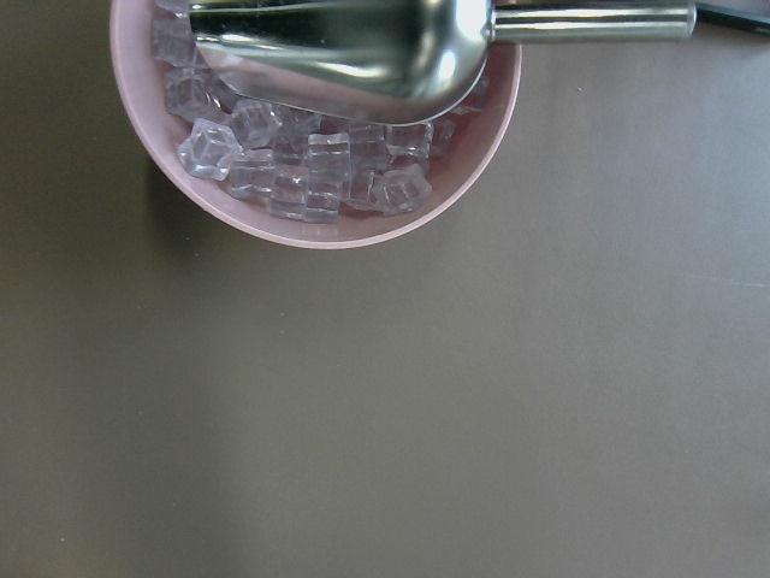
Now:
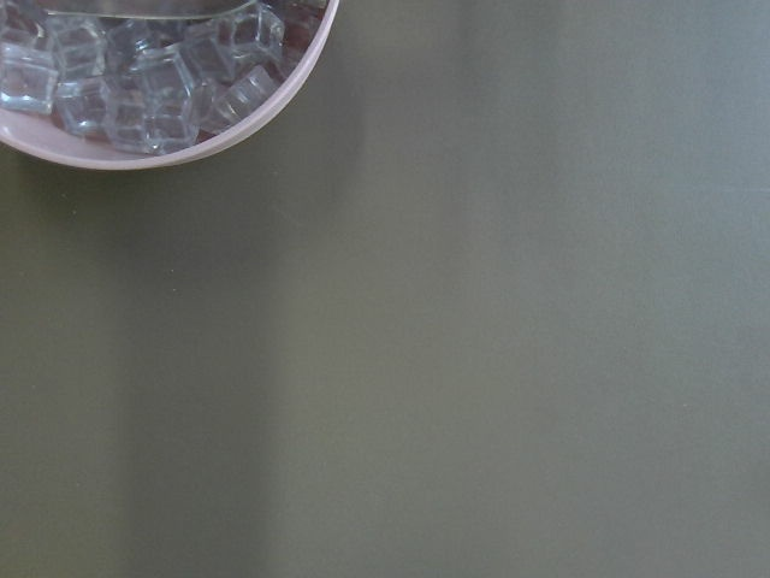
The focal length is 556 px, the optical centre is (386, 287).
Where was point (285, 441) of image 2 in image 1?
[367, 470]
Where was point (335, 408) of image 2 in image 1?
[412, 443]
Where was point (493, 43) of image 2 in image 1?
[570, 147]
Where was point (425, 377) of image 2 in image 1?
[490, 420]
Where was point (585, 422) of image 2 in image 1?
[611, 462]
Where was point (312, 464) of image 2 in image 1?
[388, 490]
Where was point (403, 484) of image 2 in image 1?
[463, 510]
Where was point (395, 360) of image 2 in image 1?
[466, 404]
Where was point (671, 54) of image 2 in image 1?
[702, 172]
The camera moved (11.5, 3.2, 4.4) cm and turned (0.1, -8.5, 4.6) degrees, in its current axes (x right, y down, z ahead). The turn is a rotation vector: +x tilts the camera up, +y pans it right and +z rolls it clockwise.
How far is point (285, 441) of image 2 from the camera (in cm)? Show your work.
Match in image 1: (367, 470)
Lens distortion: small
With the camera's turn undone = (367, 470) rotated by (-0.1, 8.5, -4.6) degrees = (465, 470)
Shift in x = 465 − 285 = 180 px
Pixels from centre = 465 − 386 = 79 px
Depth = (focal length × move right − pixels from centre × move ahead) / shift = (556 × 11.5 − 79 × 4.4) / 180 = (6394 − 347.6) / 180 = 6046.4 / 180 = 33.6 cm
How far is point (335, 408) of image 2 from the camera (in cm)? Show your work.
Match in image 1: (412, 443)
Lens distortion: small
With the camera's turn undone = (412, 443) rotated by (-0.1, 8.5, -4.6) degrees = (509, 441)
Shift in x = 509 − 335 = 174 px
Pixels from centre = 509 − 386 = 123 px
Depth = (focal length × move right − pixels from centre × move ahead) / shift = (556 × 11.5 − 123 × 4.4) / 174 = (6394 − 541.2) / 174 = 5852.8 / 174 = 33.6 cm
